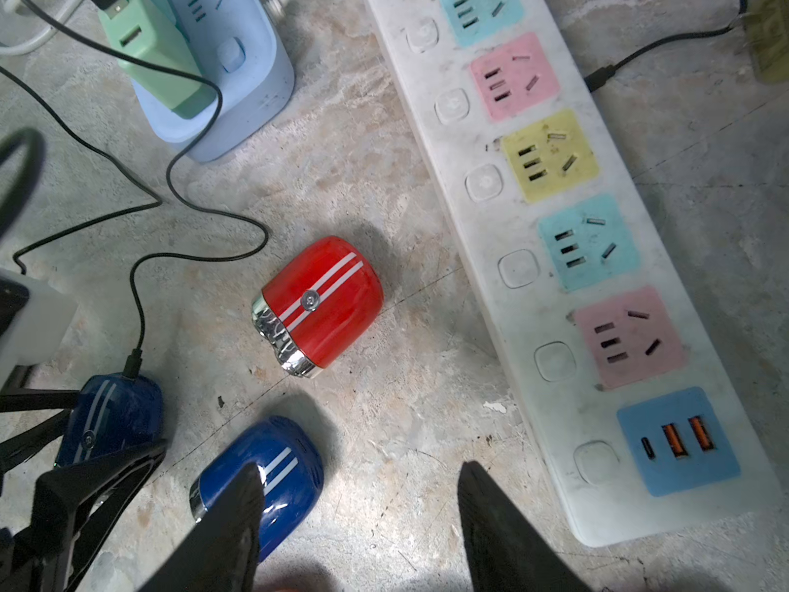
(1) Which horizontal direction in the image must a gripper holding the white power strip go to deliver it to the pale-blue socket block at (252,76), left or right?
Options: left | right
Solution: left
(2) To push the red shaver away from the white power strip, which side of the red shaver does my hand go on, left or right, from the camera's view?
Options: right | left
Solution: right
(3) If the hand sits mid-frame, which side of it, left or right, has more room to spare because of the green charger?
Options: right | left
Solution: right
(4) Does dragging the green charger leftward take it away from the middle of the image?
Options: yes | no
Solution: yes
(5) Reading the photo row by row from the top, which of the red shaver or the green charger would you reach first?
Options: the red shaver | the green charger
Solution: the green charger
